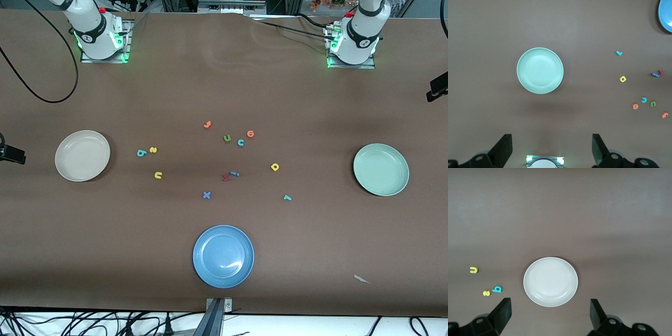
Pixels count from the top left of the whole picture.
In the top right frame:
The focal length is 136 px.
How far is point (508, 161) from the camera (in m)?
0.71
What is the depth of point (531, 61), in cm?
58.6
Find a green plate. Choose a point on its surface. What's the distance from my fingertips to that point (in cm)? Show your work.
Where the fingertips would meet: at (552, 136), depth ~ 16.4 cm
Green plate: at (540, 71), depth ~ 59.6 cm
Forward = object depth - fingertip depth = 59.6 - 16.4 = 43.2 cm
Right of the fingertips ~ -8.1 cm
Down from the fingertips ~ -12.7 cm
Distance = sqrt(forward**2 + right**2 + down**2) = sqrt(43.2**2 + (-8.1)**2 + (-12.7)**2) = 45.8 cm
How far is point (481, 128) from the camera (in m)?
0.66
